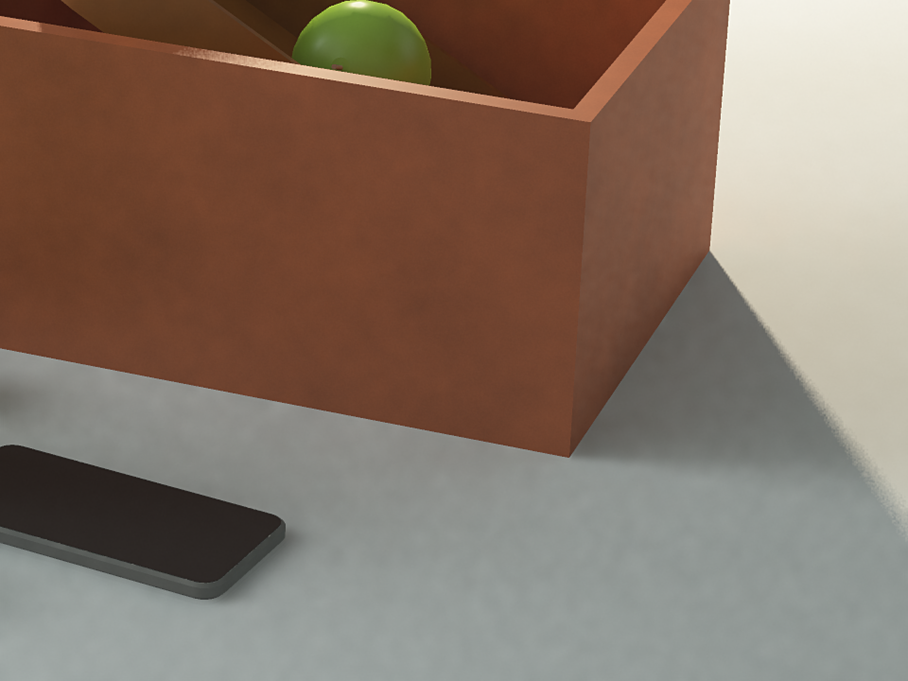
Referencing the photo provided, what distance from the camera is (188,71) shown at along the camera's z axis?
1549mm

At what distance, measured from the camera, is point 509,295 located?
154.2 centimetres

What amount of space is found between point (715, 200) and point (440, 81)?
189mm

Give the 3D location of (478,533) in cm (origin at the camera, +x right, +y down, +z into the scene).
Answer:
(1.1, 8.7, 149.7)

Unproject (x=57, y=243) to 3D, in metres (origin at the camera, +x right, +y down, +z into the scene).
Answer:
(-0.192, -0.047, 1.611)

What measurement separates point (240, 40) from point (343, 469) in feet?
0.701

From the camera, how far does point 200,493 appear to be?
1521 mm

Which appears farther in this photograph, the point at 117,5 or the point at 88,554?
the point at 117,5

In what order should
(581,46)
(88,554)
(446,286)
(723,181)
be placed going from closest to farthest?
(88,554) → (446,286) → (581,46) → (723,181)

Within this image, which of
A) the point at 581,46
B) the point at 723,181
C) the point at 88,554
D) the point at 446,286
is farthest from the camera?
the point at 723,181

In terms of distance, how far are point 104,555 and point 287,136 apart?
0.225 metres

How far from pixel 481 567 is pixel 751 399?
22.0cm

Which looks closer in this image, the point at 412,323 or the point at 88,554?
the point at 88,554

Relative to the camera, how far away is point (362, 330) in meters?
1.575

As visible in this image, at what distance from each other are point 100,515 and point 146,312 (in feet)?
0.519

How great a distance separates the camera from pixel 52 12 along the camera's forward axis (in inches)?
71.66

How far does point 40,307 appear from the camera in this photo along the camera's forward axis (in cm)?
162.9

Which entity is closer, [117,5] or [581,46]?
[117,5]

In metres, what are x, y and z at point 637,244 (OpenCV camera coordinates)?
(0.089, -0.047, 1.623)

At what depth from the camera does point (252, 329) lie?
62.80 inches

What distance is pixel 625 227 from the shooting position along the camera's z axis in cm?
159.4

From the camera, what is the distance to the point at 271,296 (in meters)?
1.584

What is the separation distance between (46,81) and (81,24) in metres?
0.275
